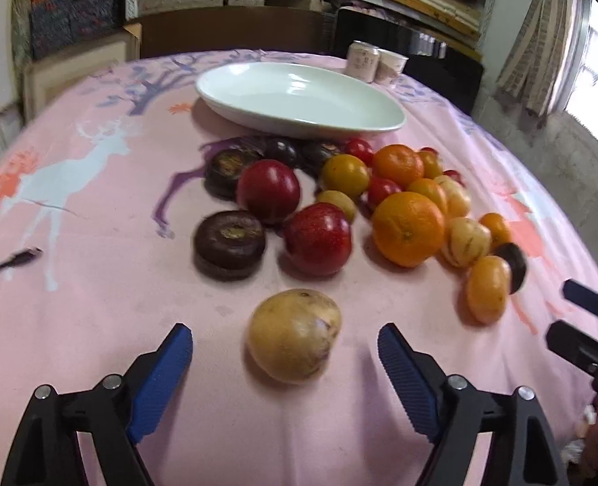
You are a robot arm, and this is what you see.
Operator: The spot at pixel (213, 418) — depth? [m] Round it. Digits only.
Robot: 0.09
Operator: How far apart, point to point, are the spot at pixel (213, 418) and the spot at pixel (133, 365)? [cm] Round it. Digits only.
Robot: 4
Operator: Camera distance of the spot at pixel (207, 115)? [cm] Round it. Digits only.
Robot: 27
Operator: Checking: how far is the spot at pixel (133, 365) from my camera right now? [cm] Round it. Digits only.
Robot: 7
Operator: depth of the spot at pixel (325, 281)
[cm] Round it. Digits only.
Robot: 15
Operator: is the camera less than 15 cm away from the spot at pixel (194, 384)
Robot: Yes.
